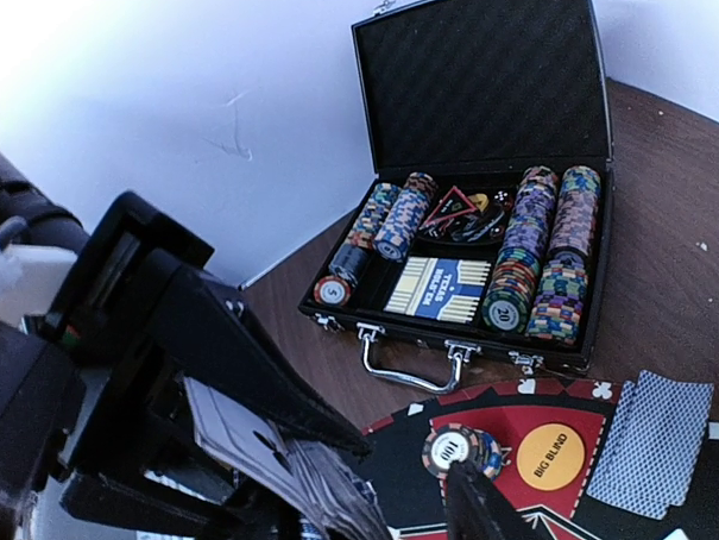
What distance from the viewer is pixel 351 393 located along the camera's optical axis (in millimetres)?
370

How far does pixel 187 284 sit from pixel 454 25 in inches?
16.90

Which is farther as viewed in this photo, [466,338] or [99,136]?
[99,136]

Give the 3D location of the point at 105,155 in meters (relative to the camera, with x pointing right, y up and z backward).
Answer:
(-0.360, 0.161, -0.479)

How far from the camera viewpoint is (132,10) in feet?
1.243

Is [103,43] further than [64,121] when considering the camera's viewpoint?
No

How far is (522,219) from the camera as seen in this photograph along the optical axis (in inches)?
13.15

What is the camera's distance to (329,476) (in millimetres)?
91

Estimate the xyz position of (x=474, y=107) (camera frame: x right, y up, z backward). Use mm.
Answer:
(129, 180, -413)

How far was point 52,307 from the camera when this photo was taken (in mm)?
88

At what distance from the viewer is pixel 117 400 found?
95mm

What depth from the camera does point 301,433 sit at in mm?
110

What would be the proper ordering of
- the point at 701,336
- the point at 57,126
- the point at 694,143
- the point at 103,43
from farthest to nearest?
1. the point at 57,126
2. the point at 103,43
3. the point at 694,143
4. the point at 701,336

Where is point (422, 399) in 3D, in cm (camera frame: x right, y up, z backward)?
(5.3, -10.9, -32.8)

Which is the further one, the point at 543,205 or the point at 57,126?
the point at 57,126

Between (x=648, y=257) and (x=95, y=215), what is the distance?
70.1 centimetres

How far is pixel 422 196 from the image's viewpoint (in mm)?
440

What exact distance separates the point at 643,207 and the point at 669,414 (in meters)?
0.204

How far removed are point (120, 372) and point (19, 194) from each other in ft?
0.263

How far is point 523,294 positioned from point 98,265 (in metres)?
0.288

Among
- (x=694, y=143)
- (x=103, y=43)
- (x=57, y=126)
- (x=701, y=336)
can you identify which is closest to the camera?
(x=701, y=336)

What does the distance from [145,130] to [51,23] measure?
0.691 feet

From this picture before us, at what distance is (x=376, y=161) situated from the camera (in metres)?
0.511
